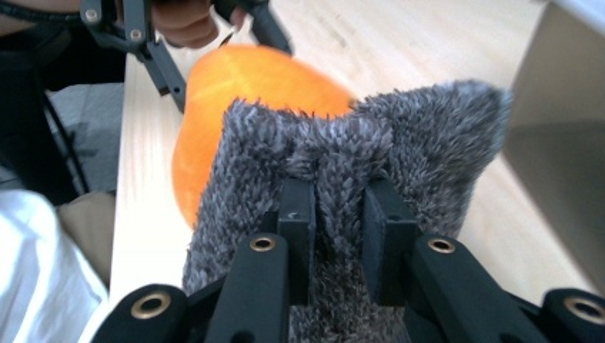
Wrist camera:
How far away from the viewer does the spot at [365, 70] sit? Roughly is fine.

roughly 14 in

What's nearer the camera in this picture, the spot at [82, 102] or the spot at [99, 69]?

the spot at [99, 69]

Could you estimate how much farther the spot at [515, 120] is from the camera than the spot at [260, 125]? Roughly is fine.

roughly 6 in

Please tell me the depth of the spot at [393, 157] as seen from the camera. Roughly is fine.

roughly 4 in

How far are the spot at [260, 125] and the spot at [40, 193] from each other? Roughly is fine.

roughly 22 in

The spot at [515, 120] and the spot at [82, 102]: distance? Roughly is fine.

roughly 69 in

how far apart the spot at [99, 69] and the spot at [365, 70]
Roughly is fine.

roughly 48 in

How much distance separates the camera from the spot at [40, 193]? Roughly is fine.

roughly 19 in

